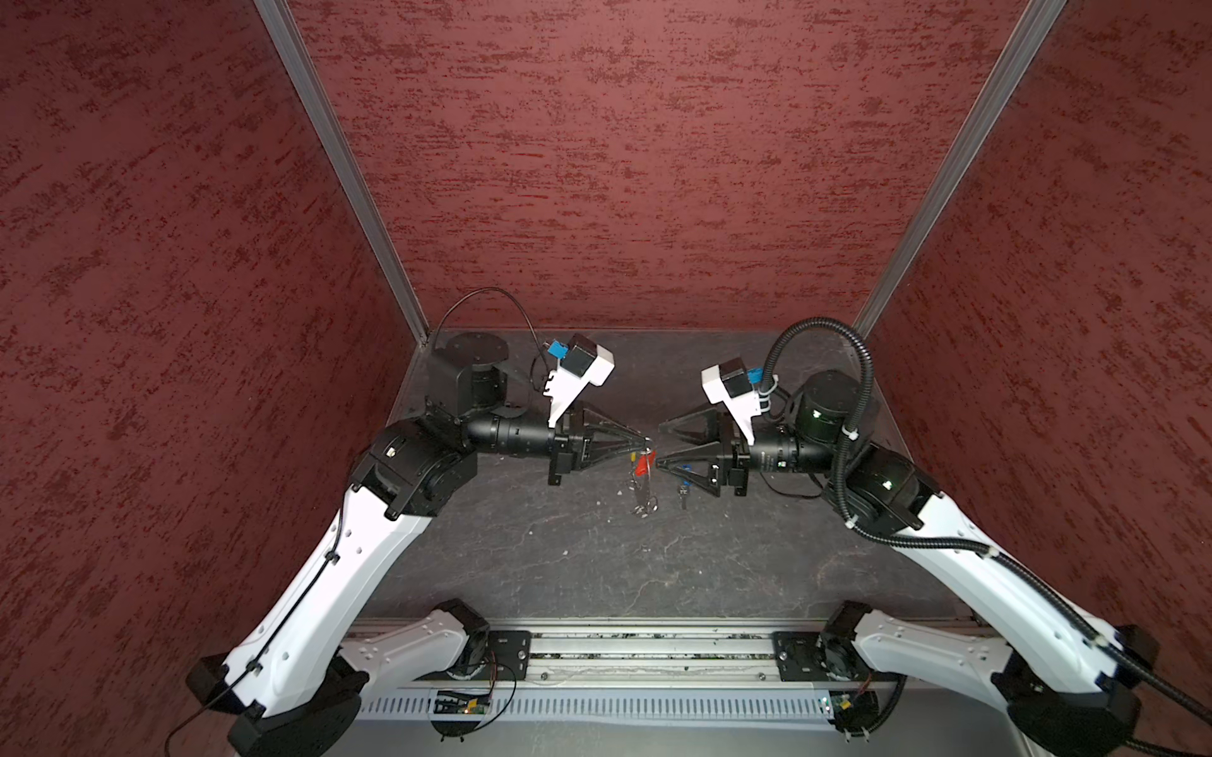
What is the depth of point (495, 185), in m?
0.950
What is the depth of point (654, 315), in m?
1.234
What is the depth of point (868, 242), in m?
1.062
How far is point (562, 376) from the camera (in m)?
0.450
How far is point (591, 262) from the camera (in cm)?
109.2
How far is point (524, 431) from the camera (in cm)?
46.5
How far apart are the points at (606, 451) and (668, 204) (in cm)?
66.3
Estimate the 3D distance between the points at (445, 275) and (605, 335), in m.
0.433
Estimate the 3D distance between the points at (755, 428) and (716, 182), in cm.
62.2
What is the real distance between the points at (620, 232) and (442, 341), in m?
0.556
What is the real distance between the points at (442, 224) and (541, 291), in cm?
27.2
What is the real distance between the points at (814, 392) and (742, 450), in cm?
9.8
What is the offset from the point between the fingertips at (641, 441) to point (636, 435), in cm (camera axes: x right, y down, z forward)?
-0.5, -0.7, -0.8
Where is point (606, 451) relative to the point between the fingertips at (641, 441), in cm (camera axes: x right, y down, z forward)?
-3.8, 1.0, -0.9
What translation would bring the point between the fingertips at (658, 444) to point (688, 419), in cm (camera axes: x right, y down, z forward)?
3.8, -2.9, 1.2
